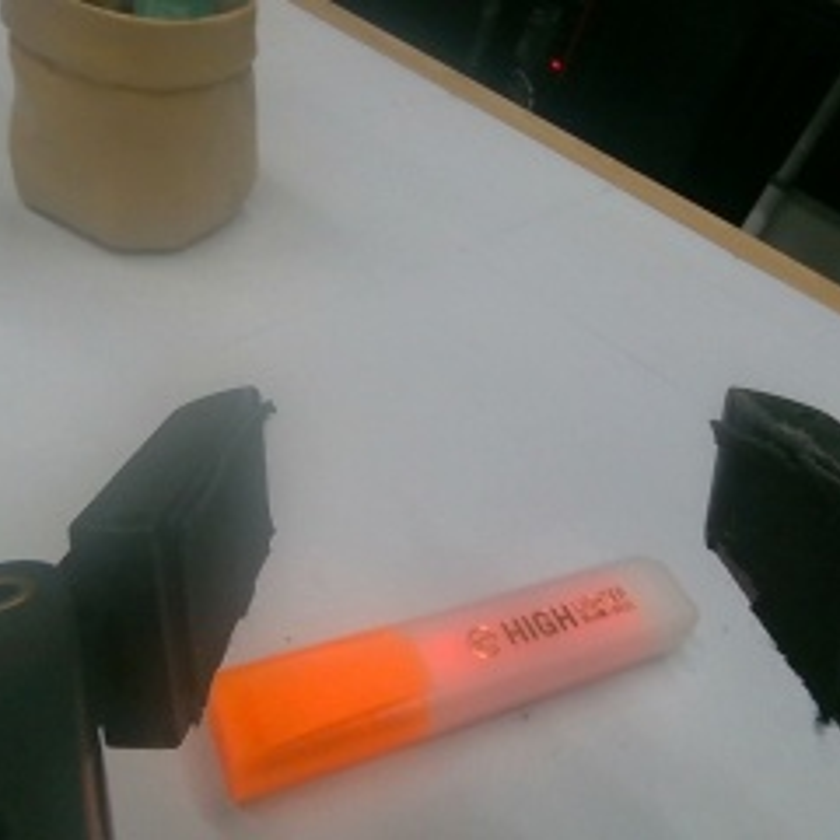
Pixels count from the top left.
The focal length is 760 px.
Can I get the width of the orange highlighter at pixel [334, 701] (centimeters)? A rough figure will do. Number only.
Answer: 2
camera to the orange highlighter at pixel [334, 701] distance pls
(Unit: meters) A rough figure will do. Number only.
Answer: 0.15
